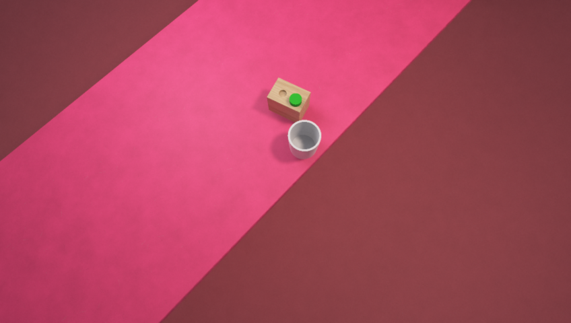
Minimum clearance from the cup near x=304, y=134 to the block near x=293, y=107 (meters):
0.025
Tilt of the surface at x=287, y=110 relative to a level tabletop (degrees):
89
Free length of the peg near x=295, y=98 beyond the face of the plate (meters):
0.015
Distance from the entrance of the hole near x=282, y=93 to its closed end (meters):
0.009
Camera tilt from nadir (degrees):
16
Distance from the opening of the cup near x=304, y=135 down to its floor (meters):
0.083
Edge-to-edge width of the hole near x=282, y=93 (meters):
0.021
